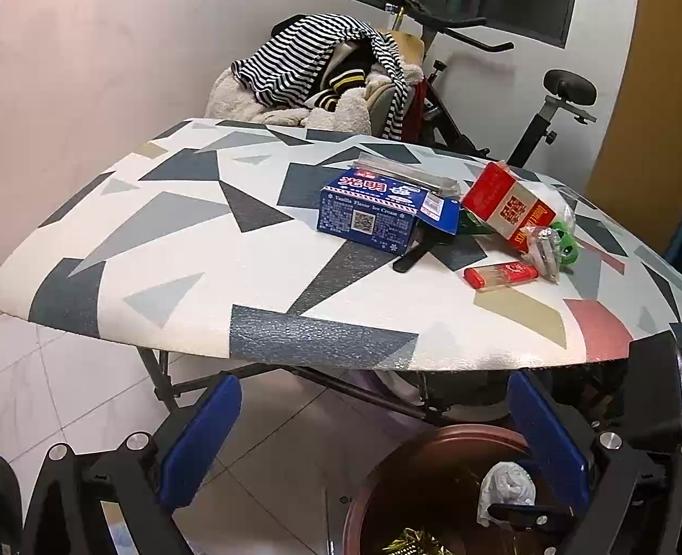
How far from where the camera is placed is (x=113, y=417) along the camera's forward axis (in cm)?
55.5

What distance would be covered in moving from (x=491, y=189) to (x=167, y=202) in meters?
0.33

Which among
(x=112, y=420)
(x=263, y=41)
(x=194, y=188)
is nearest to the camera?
(x=194, y=188)

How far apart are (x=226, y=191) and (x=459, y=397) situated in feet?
1.36

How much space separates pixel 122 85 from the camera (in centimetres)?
72.2

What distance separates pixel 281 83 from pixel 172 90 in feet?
1.26

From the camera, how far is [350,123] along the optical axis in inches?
29.52

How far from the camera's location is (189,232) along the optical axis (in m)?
0.27

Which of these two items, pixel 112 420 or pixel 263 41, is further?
pixel 263 41

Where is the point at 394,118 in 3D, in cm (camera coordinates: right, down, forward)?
(14.0, -43.8, 83.2)

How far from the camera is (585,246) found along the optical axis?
1.198ft

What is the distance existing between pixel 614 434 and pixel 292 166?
1.439 ft

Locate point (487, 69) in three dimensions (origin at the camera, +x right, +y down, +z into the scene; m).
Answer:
(0.631, -0.937, 1.165)

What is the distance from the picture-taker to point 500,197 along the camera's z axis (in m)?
0.29

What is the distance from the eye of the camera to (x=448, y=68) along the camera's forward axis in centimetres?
128.4

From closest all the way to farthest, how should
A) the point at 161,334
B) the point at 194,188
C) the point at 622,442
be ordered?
the point at 622,442 < the point at 161,334 < the point at 194,188

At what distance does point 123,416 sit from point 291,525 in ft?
1.38

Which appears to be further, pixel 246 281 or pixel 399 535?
pixel 399 535

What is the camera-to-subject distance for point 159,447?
71mm

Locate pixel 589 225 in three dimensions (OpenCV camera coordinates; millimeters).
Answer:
(420, -89, 445)

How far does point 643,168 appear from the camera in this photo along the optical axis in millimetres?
526

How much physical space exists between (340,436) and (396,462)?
1.258 ft
